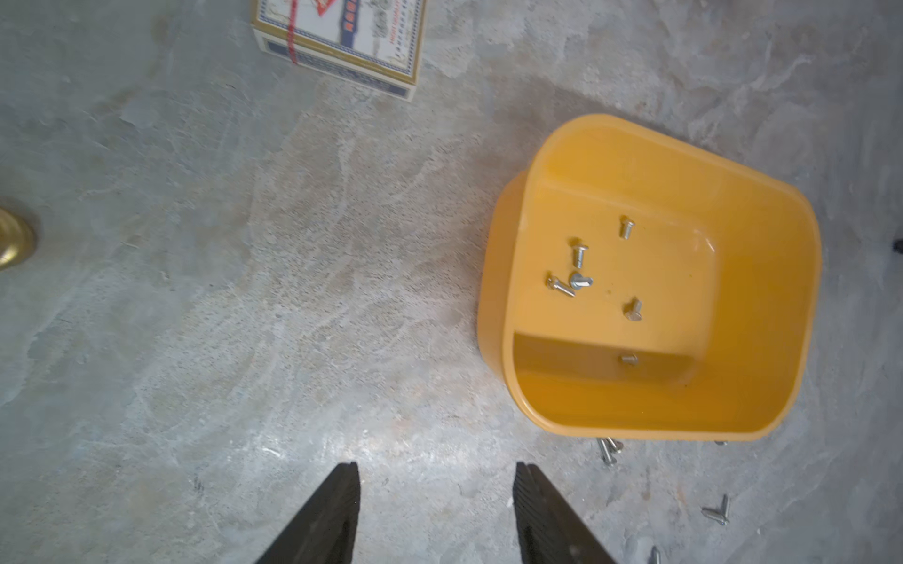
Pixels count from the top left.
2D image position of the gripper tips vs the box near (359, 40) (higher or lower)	lower
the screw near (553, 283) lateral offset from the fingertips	8 cm to the right
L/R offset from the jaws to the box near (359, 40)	4 cm to the left
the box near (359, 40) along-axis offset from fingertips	15 cm
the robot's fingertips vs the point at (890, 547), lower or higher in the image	higher
